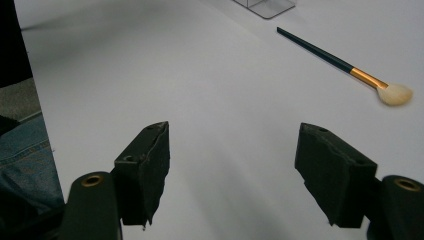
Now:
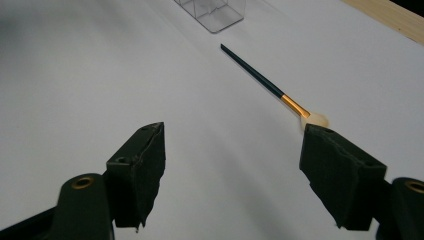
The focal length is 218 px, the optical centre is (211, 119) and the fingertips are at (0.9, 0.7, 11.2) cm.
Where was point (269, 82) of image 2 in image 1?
[334, 57]
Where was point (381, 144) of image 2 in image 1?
out of view
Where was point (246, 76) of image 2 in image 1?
[306, 54]
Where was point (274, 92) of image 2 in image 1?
[341, 67]
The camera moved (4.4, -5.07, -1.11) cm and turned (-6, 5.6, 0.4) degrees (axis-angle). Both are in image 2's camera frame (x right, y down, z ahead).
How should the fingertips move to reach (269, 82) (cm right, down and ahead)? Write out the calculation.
Same point in image 1: (334, 57)
Lens distortion: small
Without the rotation = (334, 57) rotated by (6, -5.6, -0.4) degrees = (311, 34)
Parallax in y = 34 − 82 = -48 px
Pixels from centre = 34 − 119 = -85 px
Depth = (focal length × move down − pixels from centre × move ahead) / parallax = (218 × (-5.07) − (-85) × (-1.11)) / (-48) = (-1105.26 − 94.35) / (-48) = -1199.61 / (-48) = 25.0 cm
Right of the camera = (x − centre x) × depth / focal length = (269 − 211) × 25.0 / 218 = 6.7 cm
Down from the camera = (y − centre y) × depth / focal length = (82 − 119) × 25.0 / 218 = -4.2 cm
From the fingertips = (right, down, depth) − fingertips = (6.7, -4.2, 25.0) − (0.9, 0.7, 11.2) = (5.8, -4.9, 13.8) cm
Between the fingers? no
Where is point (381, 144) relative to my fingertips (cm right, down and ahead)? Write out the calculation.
Same point in image 1: out of view, so can't triangulate
Depth by eye ≈ 21.5 cm
Right of the camera = (x − centre x) × depth / focal length = (381 − 211) × 21.5 / 218 = 16.8 cm
Down from the camera = (y − centre y) × depth / focal length = (144 − 119) × 21.5 / 218 = 2.5 cm
From the fingertips = (right, down, depth) − fingertips = (16.8, 2.5, 21.5) − (0.9, 0.7, 11.2) = (15.9, 1.8, 10.3) cm
Between the fingers? no
